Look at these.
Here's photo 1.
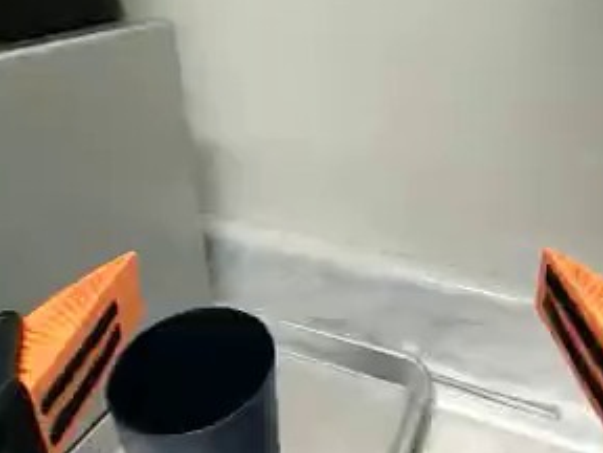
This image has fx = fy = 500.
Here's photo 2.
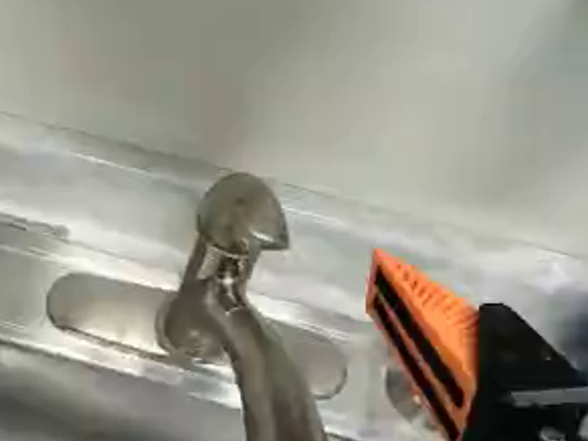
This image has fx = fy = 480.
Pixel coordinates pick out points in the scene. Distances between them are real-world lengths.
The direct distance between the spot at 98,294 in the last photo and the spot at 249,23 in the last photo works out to 0.264 m.
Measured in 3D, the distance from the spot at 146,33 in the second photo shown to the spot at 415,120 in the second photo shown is 0.204 m.
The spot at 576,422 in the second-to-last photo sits 0.439 m from the camera.
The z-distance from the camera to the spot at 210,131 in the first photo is 0.529 m.
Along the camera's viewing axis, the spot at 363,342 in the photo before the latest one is 0.500 m out.
